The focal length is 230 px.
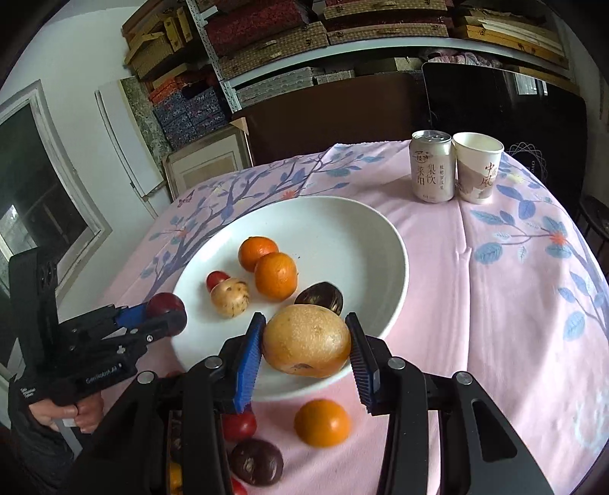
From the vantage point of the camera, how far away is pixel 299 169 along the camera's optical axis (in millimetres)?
452

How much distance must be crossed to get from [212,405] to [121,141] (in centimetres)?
157.4

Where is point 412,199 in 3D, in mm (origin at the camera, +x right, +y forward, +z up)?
(150, 298, 84)

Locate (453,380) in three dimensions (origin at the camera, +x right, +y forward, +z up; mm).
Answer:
(52, 63, -43)

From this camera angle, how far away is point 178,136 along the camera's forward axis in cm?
120.6

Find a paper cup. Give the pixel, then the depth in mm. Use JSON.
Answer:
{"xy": [477, 171], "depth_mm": 218}

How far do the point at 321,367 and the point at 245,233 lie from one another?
0.25 meters

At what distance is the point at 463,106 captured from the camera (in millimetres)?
617

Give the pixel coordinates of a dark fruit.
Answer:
(257,461)

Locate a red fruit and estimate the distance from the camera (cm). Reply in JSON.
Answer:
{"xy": [239, 424], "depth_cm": 13.8}

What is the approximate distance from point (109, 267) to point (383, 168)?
138.7cm

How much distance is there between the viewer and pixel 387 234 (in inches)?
8.78

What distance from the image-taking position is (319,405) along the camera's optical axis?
13.0 centimetres

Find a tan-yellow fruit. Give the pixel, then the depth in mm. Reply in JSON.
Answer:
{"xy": [306, 340], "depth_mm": 95}

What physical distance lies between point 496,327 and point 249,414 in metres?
0.21

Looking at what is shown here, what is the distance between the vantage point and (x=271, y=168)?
503mm

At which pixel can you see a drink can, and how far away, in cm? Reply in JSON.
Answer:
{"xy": [433, 171], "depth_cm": 24.8}

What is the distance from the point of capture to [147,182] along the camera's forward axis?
1.18 meters

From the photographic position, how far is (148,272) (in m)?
0.37

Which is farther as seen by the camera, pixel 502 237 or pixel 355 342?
pixel 502 237

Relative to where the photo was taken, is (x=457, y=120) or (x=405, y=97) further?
(x=405, y=97)

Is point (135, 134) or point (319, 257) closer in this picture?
point (319, 257)
